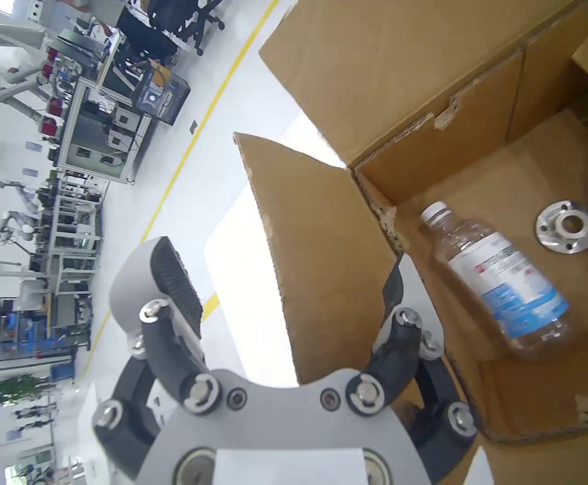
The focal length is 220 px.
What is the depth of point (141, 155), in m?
2.94
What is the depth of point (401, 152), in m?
0.21
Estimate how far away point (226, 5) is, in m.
2.00
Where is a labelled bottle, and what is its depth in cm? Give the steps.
Pixel: (509, 288)
Endpoints: (474, 294), (522, 254)
Span in pixels = √((522 - 474)² + (294 - 254)²) = 62 px
Physical span ≈ 5.7 cm
Depth = focal length · physical span / span in pixels = 220 · 5.7 / 62 = 20.2 cm
